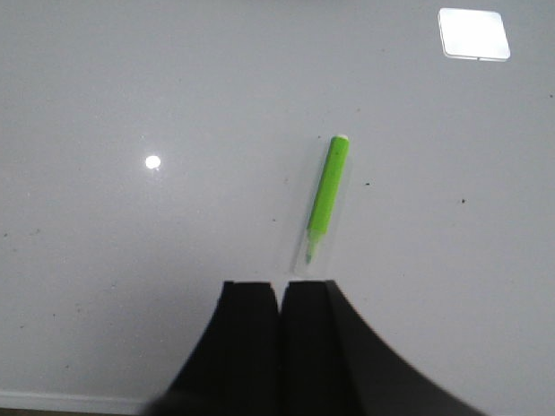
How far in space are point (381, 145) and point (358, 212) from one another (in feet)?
0.239

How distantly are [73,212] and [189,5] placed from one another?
25.5 cm

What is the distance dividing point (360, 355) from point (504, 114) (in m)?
0.406

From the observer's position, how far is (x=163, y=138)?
1.278 ft

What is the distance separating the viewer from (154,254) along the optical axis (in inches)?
13.51

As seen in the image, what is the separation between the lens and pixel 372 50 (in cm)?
45.2

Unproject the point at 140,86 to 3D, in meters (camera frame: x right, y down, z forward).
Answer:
(-0.129, -0.115, 0.414)

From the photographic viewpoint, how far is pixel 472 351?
32.4 centimetres

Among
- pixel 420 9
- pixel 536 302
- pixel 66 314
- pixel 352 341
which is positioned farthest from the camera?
pixel 420 9

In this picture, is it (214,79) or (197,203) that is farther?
(214,79)

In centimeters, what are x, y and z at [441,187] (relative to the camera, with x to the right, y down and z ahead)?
(14.1, -1.7, 38.3)

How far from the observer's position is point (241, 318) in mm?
100

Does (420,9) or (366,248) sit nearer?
(366,248)

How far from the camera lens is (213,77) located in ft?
1.391

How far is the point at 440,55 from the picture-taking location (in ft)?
1.488

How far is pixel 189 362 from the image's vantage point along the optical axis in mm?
86

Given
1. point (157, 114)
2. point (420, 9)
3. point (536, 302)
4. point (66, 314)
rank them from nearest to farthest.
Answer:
point (66, 314), point (536, 302), point (157, 114), point (420, 9)

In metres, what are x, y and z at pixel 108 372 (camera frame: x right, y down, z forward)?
(-0.115, 0.112, 0.305)

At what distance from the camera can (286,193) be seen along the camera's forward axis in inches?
14.69

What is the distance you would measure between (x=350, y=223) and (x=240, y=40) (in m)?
0.224

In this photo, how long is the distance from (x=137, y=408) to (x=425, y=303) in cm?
21.6

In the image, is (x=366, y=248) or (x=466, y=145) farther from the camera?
(x=466, y=145)

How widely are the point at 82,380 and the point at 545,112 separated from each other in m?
0.456
